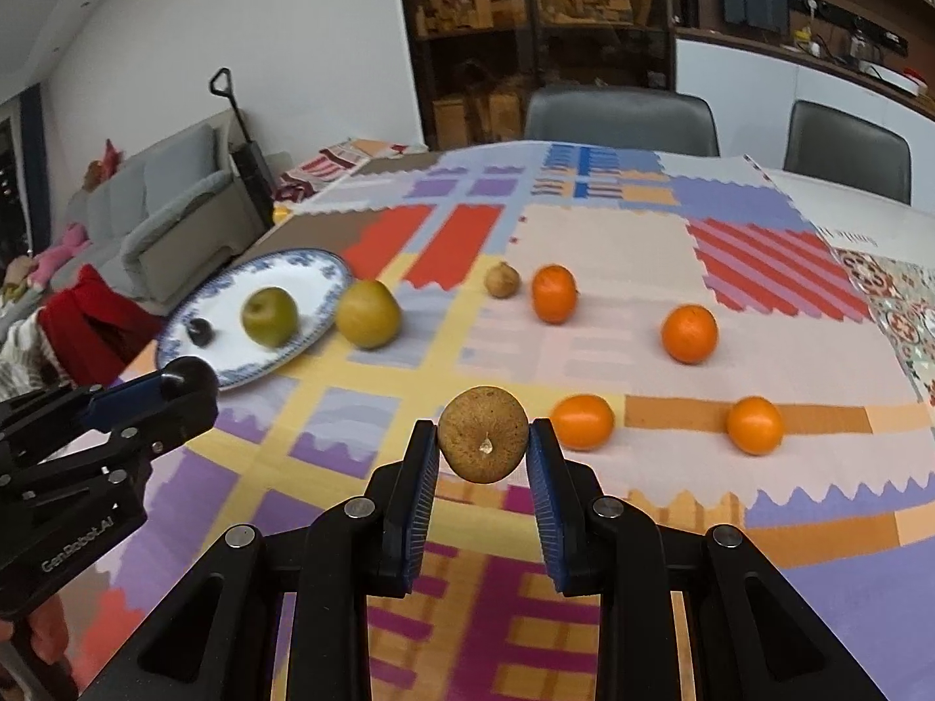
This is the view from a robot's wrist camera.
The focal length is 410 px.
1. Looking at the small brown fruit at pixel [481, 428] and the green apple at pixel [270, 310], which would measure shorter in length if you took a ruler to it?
the small brown fruit
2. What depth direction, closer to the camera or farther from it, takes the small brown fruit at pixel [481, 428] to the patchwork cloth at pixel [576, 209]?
farther
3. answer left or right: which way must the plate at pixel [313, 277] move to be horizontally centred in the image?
right
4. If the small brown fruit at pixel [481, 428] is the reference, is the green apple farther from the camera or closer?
farther
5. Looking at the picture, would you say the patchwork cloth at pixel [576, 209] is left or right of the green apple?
right
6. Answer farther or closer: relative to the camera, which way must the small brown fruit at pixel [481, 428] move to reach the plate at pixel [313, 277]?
farther
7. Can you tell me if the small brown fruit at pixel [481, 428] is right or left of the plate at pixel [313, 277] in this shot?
right
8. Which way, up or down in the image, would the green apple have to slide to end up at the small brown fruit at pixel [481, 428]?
down
